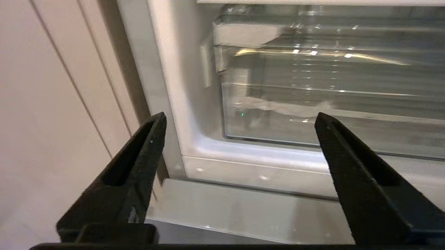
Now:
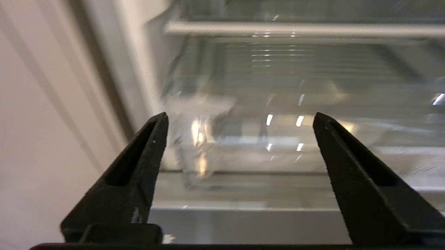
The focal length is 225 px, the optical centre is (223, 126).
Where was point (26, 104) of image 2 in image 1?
[53, 84]
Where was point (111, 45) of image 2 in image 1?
[137, 14]
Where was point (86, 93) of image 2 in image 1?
[110, 75]
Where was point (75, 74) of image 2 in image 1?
[100, 51]
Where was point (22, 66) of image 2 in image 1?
[49, 40]
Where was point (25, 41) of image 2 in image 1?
[51, 10]
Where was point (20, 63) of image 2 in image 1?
[47, 36]
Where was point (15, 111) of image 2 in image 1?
[43, 91]
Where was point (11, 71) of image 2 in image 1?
[39, 45]
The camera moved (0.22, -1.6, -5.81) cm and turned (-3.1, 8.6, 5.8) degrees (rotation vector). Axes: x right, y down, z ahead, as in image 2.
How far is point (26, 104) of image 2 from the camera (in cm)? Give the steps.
Same point in image 1: (53, 84)
Lens distortion: small
Corrected for the turn = (53, 84) rotated by (3.1, -8.6, -5.8) degrees = (-14, 86)
Shift in x = -14 - 26 = -40 px
Pixels from centre = -14 - 223 = -237 px
Depth = (focal length * move right - pixels from centre * move ahead) / shift = (225 * 0.22 - (-237) * (-5.81)) / (-40) = (49.5 - 1376.97) / (-40) = -1327.47 / (-40) = 33.2 cm
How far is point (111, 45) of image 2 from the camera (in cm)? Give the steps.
Same point in image 1: (137, 14)
Lens distortion: small
Corrected for the turn = (137, 14) rotated by (3.1, -8.6, -5.8) degrees = (79, 1)
Shift in y = 1 - 45 = -44 px
Pixels from centre = 1 - 126 = -125 px
Depth = (focal length * move down - pixels from centre * move ahead) / shift = (225 * (-1.6) - (-125) * (-5.81)) / (-44) = (-360 - 726.25) / (-44) = -1086.25 / (-44) = 24.7 cm
